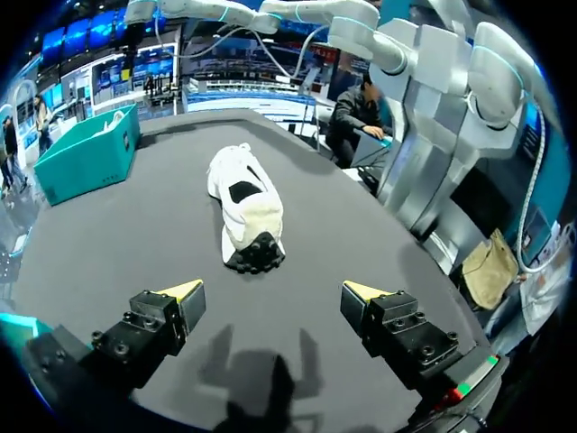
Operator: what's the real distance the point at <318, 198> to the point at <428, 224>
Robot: 62.9 cm.
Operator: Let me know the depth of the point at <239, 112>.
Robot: 89.8 cm.
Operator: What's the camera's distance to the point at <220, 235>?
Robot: 30.1 cm.
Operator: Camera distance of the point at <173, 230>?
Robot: 28.7 cm.
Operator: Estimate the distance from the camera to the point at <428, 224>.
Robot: 67.3 cm.
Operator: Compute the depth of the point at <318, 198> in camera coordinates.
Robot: 42.5 cm.
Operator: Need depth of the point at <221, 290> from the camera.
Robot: 23.4 cm.
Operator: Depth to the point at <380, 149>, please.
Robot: 107.5 cm.
